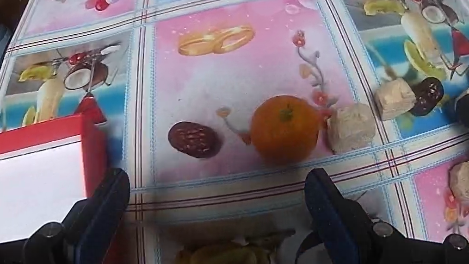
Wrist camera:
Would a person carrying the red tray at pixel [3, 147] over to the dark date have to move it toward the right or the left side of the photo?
Right
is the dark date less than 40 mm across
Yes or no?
Yes
